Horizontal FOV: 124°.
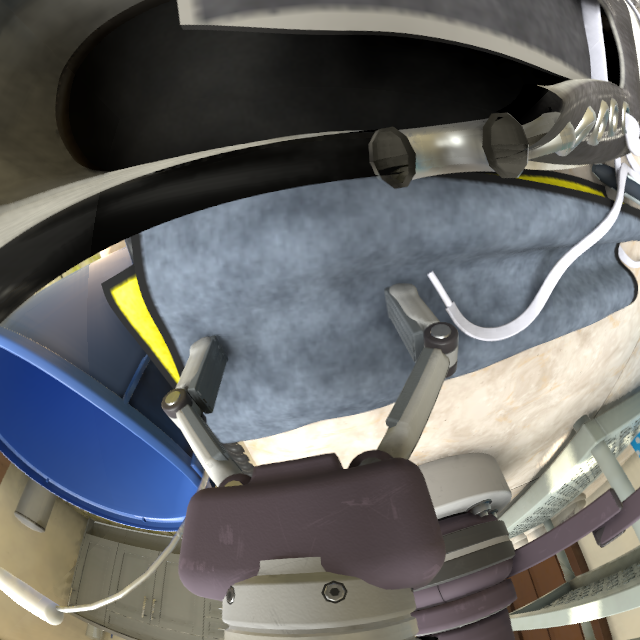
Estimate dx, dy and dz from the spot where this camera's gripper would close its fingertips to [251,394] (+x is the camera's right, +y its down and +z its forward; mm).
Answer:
(-27, 33, 15)

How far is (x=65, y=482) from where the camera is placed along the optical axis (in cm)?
22.8

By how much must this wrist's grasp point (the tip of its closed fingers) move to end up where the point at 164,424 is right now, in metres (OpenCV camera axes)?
(-0.093, 0.062, 0.037)

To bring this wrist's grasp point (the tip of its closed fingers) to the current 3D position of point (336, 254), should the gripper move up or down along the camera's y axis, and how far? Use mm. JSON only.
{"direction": "up", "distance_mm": 29}

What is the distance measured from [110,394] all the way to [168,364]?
0.040 meters

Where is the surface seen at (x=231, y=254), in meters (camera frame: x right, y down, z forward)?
(-0.033, -0.025, 0.106)

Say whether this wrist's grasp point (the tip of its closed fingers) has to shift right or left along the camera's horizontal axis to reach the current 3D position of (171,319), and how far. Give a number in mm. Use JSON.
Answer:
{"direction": "left", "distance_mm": 59}

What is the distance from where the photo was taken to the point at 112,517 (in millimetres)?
240

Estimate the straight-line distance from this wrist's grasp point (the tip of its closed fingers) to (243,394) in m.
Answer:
0.048

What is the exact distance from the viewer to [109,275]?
0.722 ft

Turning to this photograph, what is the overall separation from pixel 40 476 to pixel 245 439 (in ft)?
1.034

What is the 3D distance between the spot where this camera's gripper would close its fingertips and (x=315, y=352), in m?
0.014

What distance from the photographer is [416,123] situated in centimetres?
8.3

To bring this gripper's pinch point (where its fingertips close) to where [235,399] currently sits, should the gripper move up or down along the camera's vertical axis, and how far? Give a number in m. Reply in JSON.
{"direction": "down", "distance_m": 0.037}

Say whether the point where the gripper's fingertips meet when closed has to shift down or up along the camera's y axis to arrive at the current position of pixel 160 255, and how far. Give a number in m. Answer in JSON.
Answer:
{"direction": "up", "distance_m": 0.032}

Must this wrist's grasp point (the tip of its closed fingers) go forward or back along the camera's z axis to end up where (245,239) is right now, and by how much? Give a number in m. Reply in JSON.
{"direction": "back", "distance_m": 0.025}

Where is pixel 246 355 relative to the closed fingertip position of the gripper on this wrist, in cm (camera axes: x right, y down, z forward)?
(-2.8, 1.2, 1.1)

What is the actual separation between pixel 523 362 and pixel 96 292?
1.067 feet

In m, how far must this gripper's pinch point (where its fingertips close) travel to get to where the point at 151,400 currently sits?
0.117

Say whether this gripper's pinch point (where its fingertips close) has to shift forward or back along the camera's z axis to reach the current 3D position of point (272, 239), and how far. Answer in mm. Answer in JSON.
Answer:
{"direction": "back", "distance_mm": 26}
